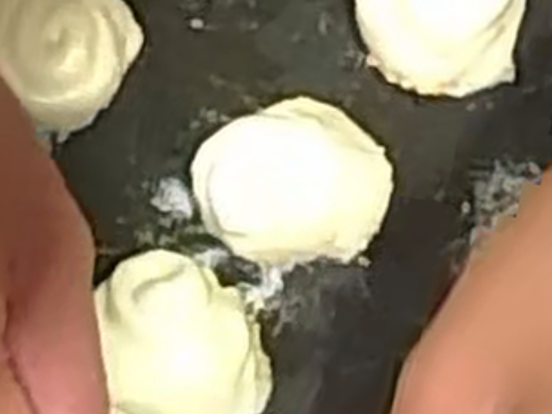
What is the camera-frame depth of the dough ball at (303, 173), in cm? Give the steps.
Edge pixels: (190, 184), (393, 184)
Actual size across the view ≈ 5.1 cm
Apparent size = 393 − 190 = 203 px
Focal length ≈ 1390 px
Depth = focal length × actual size / apparent size = 1390 × 5.1 / 203 = 34.9 cm
